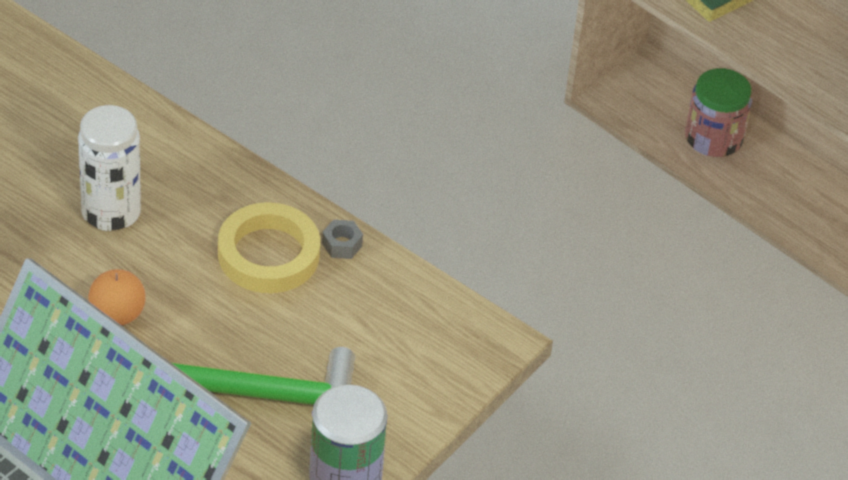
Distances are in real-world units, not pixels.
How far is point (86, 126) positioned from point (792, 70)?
49.36 inches

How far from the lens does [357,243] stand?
3065 millimetres

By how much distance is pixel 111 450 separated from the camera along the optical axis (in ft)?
9.143

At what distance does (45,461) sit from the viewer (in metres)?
2.830

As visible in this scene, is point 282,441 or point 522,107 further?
point 522,107

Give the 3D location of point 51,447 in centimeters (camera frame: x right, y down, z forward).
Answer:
(-37.3, 20.8, 282.4)

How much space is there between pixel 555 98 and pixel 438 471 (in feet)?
2.384

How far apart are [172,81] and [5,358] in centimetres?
139.4

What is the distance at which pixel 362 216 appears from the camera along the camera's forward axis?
4.038 meters

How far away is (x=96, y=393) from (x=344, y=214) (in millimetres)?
439

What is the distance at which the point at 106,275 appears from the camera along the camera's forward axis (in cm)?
296.4

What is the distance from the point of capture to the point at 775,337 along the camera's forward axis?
12.914 feet

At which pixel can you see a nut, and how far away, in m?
[340,246], 3.055 m

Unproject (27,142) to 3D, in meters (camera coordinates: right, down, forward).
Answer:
(-0.443, -0.109, 3.155)

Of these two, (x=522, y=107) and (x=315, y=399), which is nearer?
(x=315, y=399)

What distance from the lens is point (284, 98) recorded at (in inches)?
164.74

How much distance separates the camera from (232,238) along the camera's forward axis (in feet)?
9.998

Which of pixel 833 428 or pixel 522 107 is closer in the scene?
pixel 833 428
